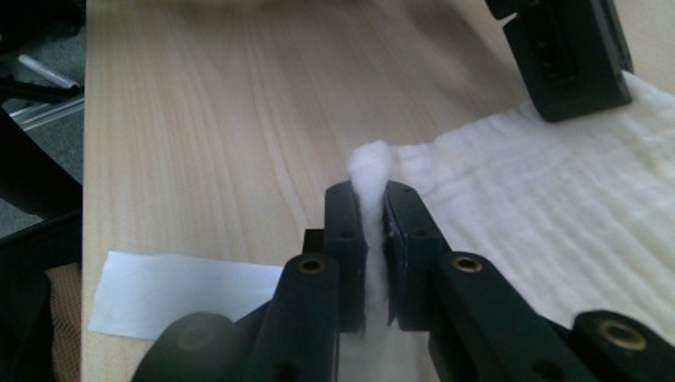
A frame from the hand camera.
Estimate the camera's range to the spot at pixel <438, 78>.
The estimated depth of the spot at pixel <438, 78> from the camera is 15.0 centimetres.
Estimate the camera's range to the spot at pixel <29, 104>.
The estimated depth of the spot at pixel <29, 104> from the camera is 116.0 centimetres.
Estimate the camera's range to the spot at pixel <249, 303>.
The estimated depth of the spot at pixel <249, 303> from the camera is 11.8 centimetres.
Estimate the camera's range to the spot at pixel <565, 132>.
The estimated depth of the spot at pixel <565, 132> from the camera is 13.0 centimetres.
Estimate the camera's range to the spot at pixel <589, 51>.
The estimated depth of the spot at pixel <589, 51> from the camera is 10.4 centimetres.
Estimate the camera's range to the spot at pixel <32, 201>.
The estimated depth of the spot at pixel <32, 201> from the camera is 35.0 centimetres.
